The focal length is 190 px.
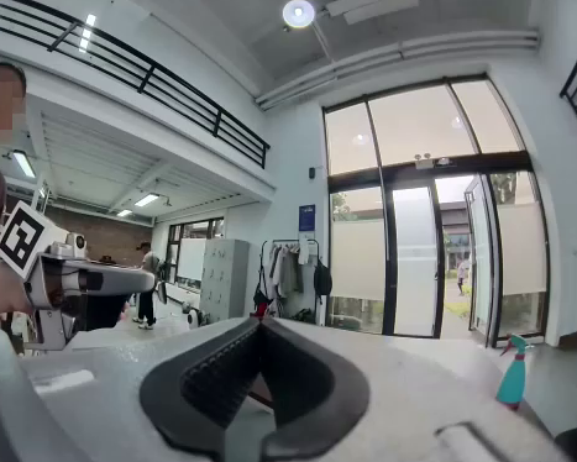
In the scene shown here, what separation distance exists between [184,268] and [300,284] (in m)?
3.98

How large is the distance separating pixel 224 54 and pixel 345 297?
4894mm

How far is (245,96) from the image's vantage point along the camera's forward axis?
3.43 m

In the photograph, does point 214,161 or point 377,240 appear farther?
point 377,240

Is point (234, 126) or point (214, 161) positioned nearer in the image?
point (214, 161)

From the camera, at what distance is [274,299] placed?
279.3cm

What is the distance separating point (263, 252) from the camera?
3177mm

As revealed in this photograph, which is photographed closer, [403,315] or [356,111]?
[403,315]

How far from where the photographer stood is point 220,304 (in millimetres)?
3215

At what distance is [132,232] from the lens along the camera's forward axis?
510.5 cm

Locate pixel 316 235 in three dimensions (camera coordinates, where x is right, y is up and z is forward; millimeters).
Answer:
(455, -70, 2994)

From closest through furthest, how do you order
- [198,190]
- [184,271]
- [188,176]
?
[188,176]
[198,190]
[184,271]

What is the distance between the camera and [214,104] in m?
2.54

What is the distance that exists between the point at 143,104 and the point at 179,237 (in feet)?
15.99

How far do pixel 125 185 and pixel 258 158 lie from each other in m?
3.01

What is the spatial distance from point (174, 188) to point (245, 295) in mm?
2689

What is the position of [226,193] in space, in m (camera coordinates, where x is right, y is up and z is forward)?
(-1.340, 0.828, 3.878)

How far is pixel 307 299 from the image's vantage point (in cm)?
285.9

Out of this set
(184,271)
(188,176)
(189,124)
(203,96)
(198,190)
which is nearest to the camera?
(189,124)

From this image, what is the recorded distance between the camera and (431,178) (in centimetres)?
248.3

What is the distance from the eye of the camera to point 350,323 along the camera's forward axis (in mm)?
2809

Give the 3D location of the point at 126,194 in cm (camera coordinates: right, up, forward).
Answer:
(-368.5, 83.7, 330.2)

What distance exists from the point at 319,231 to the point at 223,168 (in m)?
1.76
